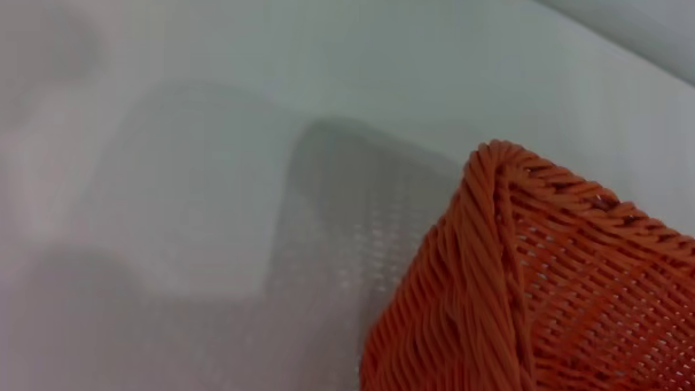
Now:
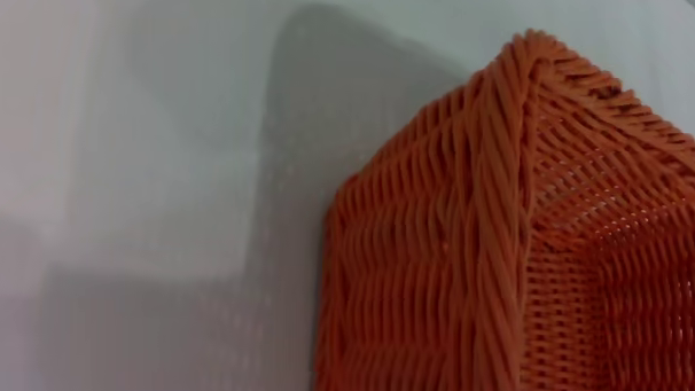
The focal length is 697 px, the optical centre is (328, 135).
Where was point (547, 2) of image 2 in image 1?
[621, 169]
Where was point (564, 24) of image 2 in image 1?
[641, 188]
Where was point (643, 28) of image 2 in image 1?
out of view
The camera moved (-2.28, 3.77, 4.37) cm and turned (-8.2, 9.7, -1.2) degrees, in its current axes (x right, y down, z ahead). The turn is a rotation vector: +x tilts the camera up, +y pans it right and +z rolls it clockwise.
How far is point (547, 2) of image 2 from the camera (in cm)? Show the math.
In image 1: (621, 169)
Lens distortion: small
Corrected for the turn = (621, 169) rotated by (8.2, -9.7, 1.2) degrees = (491, 74)
Parallax in y = 74 - 2 = 72 px
Pixels from centre = 74 - 135 = -61 px
Depth = (focal length × move down - pixels from centre × move ahead) / parallax = (697 × 3.77 - (-61) × 4.37) / 72 = (2627.69 - (-266.57)) / 72 = 2894.26 / 72 = 40.2 cm
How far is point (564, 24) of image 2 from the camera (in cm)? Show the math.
In image 1: (641, 188)
Lens distortion: small
Corrected for the turn = (641, 188) rotated by (8.2, -9.7, 1.2) degrees = (508, 93)
Parallax in y = 93 - 24 = 69 px
Pixels from centre = 93 - 135 = -42 px
Depth = (focal length × move down - pixels from centre × move ahead) / parallax = (697 × 3.77 - (-42) × 4.37) / 69 = (2627.69 - (-183.54)) / 69 = 2811.23 / 69 = 40.7 cm
